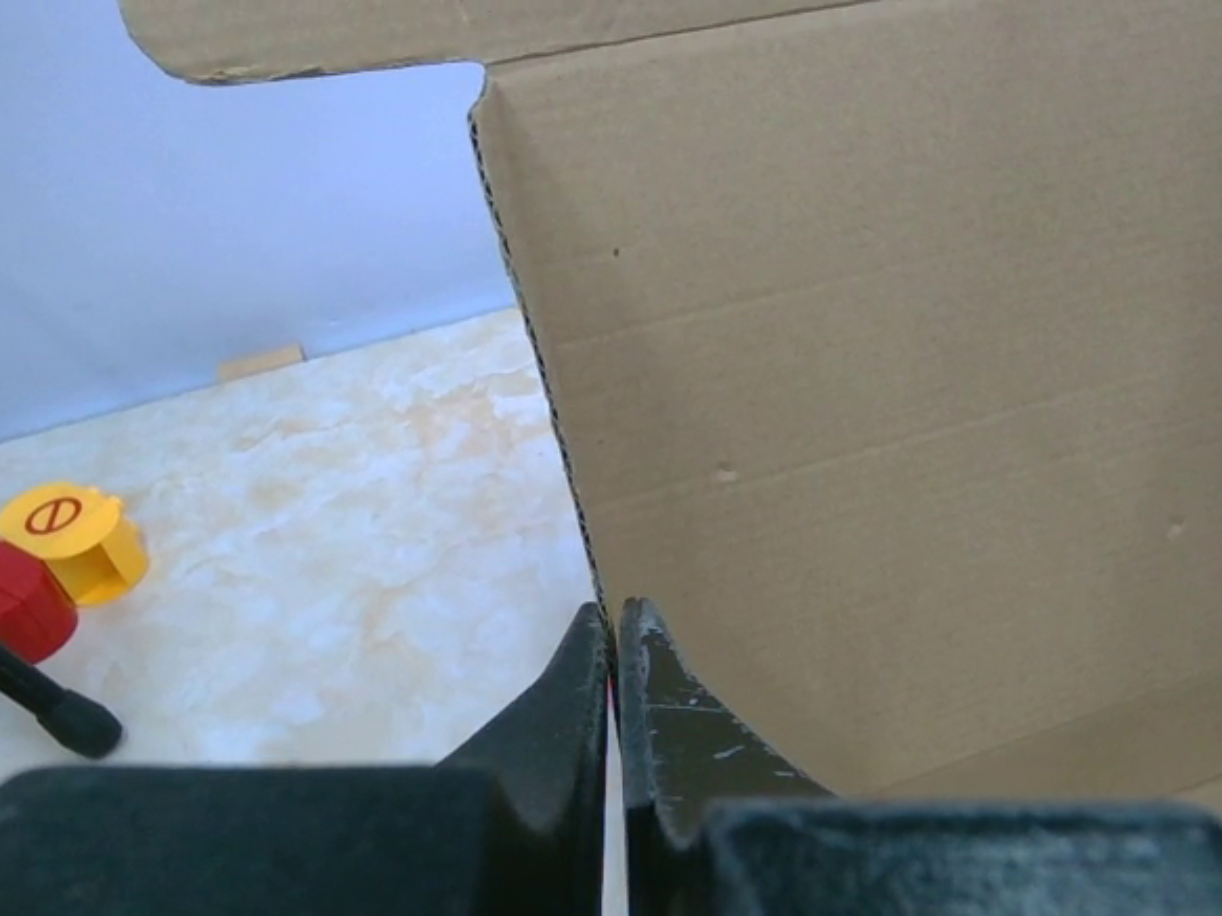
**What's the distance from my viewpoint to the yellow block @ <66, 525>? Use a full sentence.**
The distance from the camera to the yellow block @ <66, 525> is 15.5 in.

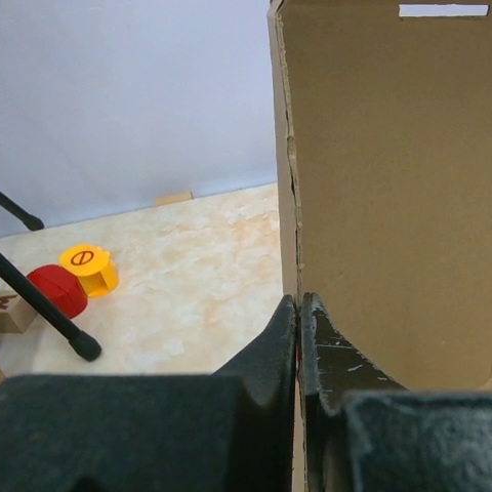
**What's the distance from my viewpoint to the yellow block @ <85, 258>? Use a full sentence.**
The distance from the camera to the yellow block @ <85, 258> is 18.2 in.

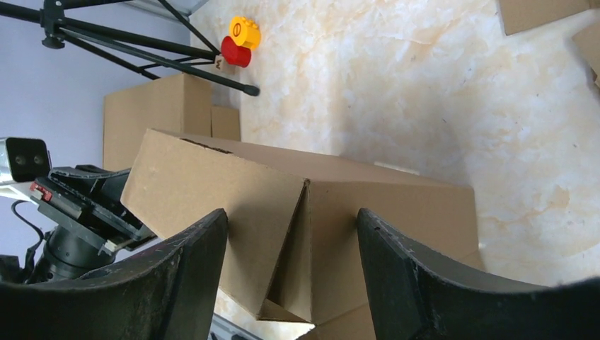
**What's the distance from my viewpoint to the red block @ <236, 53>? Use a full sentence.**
The distance from the camera to the red block @ <236, 53> is 21.9 in.

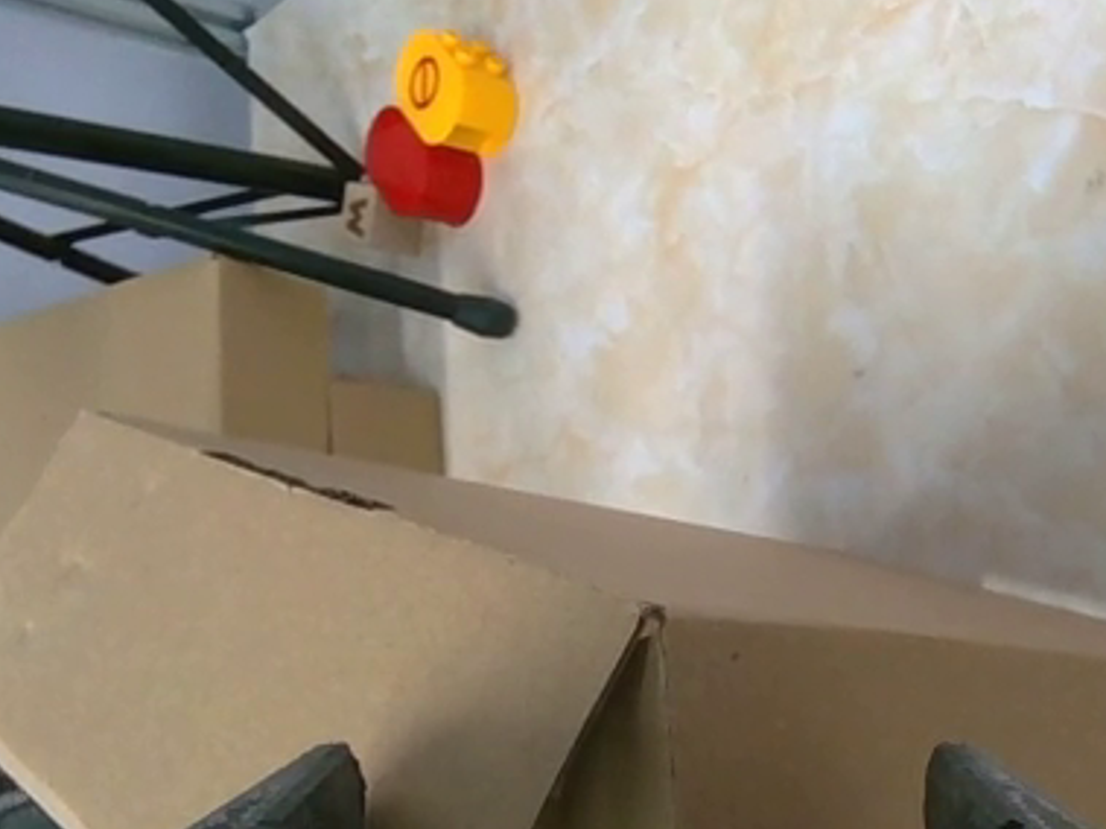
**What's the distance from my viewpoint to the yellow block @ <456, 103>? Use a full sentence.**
The distance from the camera to the yellow block @ <456, 103> is 22.3 in.

